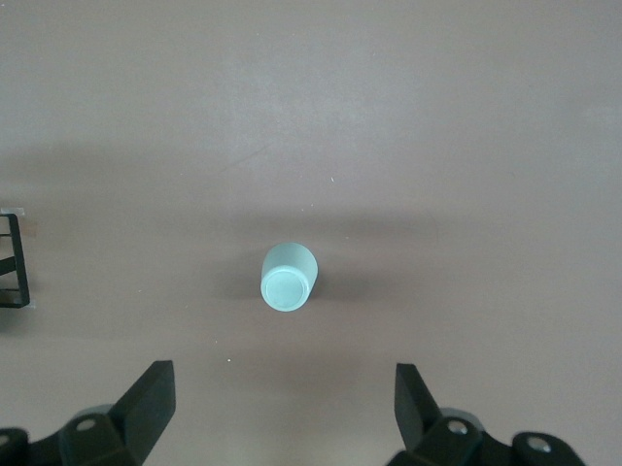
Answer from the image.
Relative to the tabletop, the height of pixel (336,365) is zero centimetres.
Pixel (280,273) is nine centimetres above the tabletop.
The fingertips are thirty-five centimetres off the tabletop.
